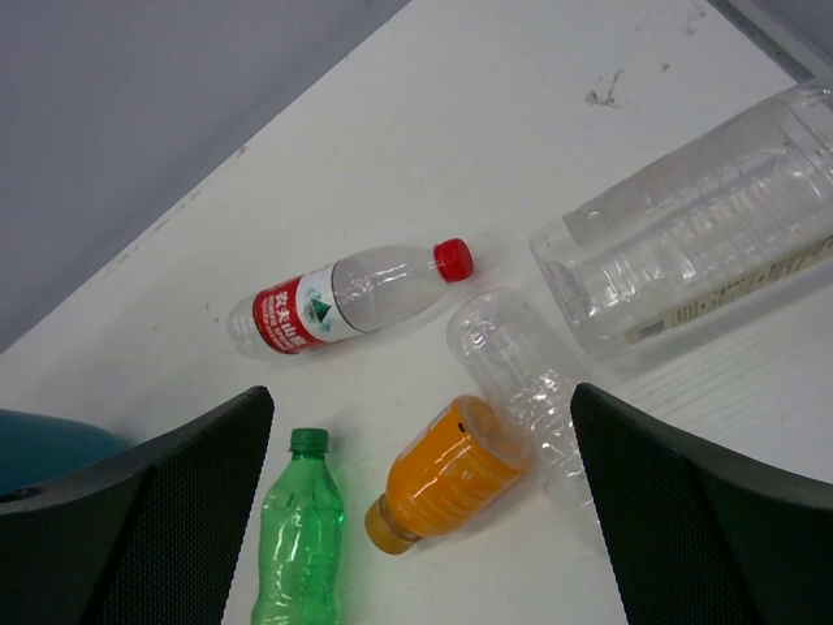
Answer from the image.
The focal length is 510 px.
Operator: Seen from the wrist camera, if the arm fetches the red-label bottle @ (340, 297) and brings it back to the gripper's starting point, is the trip out a move to the left?
Robot: yes
Operator: In a pixel editor, which arrow, left or right, would you hold to drag a marker placed on the orange bottle @ (443, 475) over to the green bottle @ (297, 534)?
Robot: left
Operator: If you cut out the green bottle @ (297, 534) and the orange bottle @ (443, 475) and pasted them in a row keeping their left-to-right order, which would be leftmost, the green bottle @ (297, 534) or the orange bottle @ (443, 475)?
Robot: the green bottle
Operator: If the red-label bottle @ (340, 297) were reflected across the gripper in the camera view, which side of the gripper would it end up on, right or left?
Robot: right
